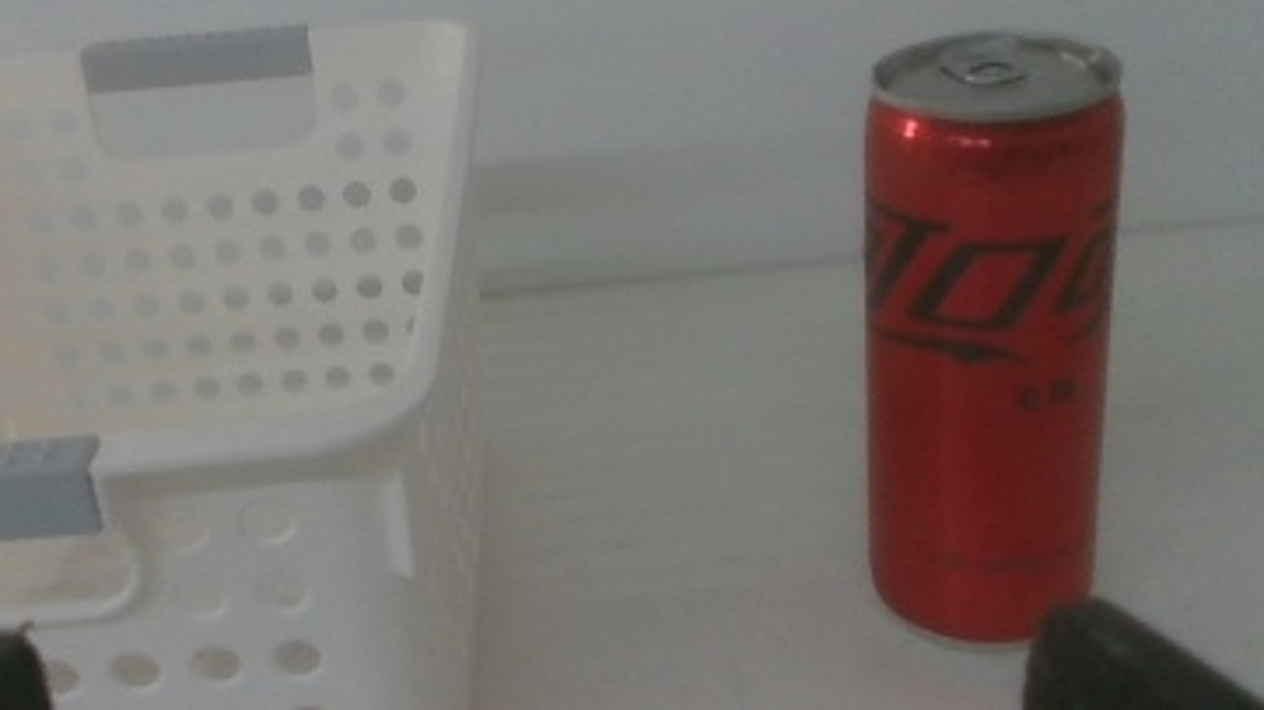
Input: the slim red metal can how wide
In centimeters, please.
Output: 5.3
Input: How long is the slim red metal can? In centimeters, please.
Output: 14.9
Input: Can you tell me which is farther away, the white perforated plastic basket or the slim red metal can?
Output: white perforated plastic basket
